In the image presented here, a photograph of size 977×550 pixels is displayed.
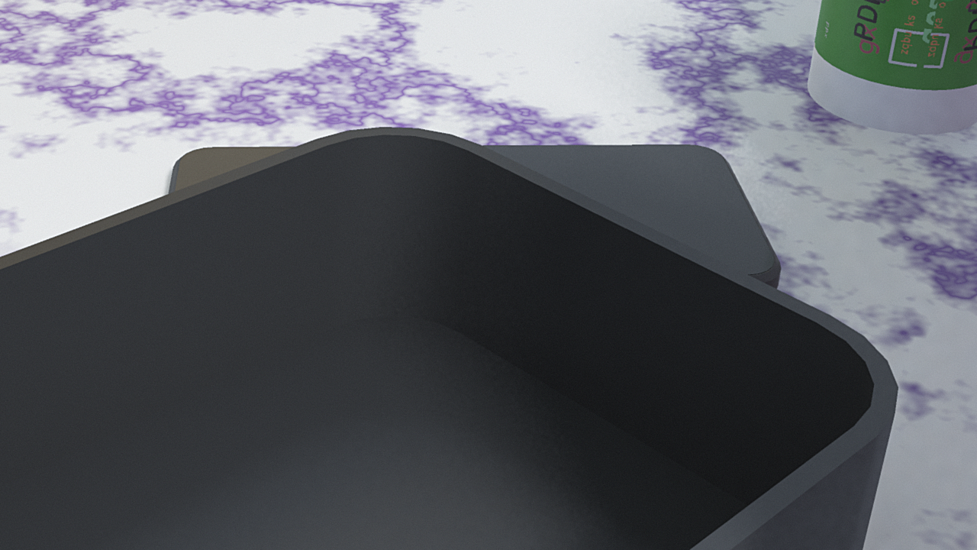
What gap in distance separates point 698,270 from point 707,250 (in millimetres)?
90

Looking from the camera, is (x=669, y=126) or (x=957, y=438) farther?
(x=669, y=126)

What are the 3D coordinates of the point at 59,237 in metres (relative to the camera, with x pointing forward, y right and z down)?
(0.279, -0.082, -0.007)

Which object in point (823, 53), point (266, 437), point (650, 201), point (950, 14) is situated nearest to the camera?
point (266, 437)

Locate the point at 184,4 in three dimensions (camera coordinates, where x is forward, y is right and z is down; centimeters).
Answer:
(51.7, -10.8, -9.6)

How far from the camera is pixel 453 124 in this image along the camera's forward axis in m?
0.445

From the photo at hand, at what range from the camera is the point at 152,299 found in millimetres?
298

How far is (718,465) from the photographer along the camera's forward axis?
0.297 m

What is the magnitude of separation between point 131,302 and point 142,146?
13.9 centimetres

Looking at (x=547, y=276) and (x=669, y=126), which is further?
(x=669, y=126)

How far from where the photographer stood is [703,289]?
0.927 feet

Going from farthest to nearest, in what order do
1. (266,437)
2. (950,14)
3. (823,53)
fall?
(823,53), (950,14), (266,437)

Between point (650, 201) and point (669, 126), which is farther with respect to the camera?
point (669, 126)

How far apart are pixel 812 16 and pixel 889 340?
0.213 metres

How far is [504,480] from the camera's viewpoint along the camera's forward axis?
0.978ft

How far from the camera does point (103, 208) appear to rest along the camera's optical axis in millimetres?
392

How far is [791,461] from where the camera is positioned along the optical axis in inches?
11.09

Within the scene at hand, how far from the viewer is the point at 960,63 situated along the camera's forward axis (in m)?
0.443

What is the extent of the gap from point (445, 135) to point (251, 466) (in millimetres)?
84

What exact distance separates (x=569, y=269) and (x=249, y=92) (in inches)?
7.29

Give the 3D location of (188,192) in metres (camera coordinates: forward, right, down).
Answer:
(0.296, -0.061, -0.017)

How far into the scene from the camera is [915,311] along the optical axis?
0.366m

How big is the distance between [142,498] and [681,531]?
107 millimetres
